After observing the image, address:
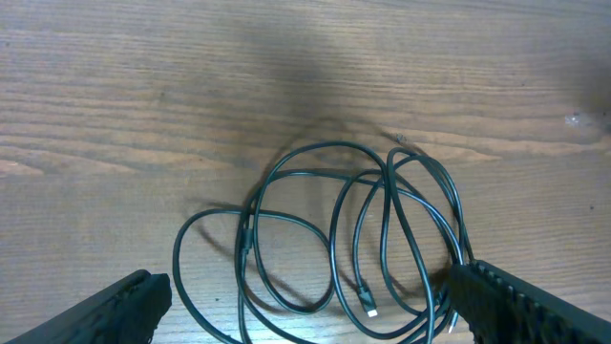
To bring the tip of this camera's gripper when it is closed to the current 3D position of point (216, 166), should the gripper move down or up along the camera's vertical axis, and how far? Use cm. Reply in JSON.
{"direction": "up", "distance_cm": 3.9}

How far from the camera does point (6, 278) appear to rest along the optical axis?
24.2 cm

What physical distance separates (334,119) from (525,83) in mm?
245

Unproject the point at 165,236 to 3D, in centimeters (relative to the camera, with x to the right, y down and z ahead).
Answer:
(-12.3, 5.5, 26.8)

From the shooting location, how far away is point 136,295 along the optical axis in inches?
3.26

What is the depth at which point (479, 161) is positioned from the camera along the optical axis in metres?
0.334

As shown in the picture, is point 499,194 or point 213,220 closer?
point 213,220

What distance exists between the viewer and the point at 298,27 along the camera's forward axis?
33.7cm

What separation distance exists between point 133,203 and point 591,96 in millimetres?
529

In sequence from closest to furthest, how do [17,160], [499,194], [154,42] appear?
[17,160], [154,42], [499,194]

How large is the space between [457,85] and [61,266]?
16.69 inches

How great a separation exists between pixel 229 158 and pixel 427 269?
21.7 cm

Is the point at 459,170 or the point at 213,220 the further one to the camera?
the point at 459,170

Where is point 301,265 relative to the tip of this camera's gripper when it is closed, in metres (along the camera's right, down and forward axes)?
(-0.005, 0.050, 0.185)

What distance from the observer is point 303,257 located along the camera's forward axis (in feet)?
0.926

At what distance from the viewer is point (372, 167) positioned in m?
0.313

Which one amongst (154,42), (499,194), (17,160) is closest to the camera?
(17,160)

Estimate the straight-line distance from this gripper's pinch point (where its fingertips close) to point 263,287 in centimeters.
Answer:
19.2

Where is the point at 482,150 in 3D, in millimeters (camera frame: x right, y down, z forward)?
(191, -24, 337)

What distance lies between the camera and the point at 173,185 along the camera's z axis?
0.279 m

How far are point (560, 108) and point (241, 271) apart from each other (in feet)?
1.340

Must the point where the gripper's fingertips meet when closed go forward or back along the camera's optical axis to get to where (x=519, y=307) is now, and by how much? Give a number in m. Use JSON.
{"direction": "back", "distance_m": 0.027}

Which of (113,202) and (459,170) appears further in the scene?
(459,170)

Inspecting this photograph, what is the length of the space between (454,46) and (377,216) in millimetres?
228

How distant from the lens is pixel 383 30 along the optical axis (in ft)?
1.162

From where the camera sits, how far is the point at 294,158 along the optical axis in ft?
0.992

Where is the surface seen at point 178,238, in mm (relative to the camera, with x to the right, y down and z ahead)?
(-113, 57, 268)
